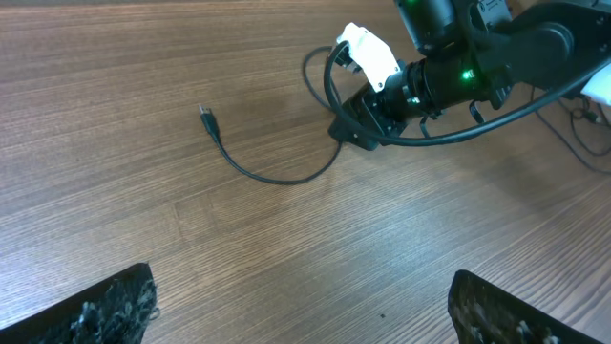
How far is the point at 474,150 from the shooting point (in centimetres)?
52.6

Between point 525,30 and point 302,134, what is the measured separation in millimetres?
264

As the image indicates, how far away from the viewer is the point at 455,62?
27.1 cm

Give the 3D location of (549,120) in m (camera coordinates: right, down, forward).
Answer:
(0.513, -0.109, 0.644)

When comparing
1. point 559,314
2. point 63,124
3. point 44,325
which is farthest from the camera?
point 559,314

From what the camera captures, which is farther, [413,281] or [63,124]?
[413,281]

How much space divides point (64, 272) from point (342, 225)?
0.29 metres

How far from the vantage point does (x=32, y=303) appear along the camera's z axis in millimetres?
261

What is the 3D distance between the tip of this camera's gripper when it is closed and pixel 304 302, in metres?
0.26

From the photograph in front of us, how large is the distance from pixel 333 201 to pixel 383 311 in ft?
0.47

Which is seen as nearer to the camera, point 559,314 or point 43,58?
point 43,58

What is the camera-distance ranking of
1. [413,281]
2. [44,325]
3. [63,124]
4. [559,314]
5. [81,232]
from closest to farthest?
[44,325] < [81,232] < [63,124] < [413,281] < [559,314]

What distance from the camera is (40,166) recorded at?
0.988 feet

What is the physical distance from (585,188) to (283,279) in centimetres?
63.1

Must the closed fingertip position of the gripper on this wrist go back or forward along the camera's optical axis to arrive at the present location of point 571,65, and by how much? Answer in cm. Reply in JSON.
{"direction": "forward", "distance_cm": 11.6}

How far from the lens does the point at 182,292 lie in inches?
11.86

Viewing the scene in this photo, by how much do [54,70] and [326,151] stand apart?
33.0 centimetres

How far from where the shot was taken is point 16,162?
29.6 cm

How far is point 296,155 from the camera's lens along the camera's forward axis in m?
0.40

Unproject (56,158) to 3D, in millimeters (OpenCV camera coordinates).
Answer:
(-252, -15, 309)

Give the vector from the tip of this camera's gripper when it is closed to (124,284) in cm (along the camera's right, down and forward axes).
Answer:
(-4.6, -0.5, -1.5)

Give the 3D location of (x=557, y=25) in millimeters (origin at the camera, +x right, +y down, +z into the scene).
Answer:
(168, -99, 205)

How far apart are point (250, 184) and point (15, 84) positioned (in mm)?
266

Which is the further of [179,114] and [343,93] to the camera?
[343,93]

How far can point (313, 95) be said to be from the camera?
1.486 ft

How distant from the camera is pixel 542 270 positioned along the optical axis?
18.67 inches

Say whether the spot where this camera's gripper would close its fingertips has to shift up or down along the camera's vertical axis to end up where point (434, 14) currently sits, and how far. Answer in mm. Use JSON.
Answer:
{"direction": "up", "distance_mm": 169}
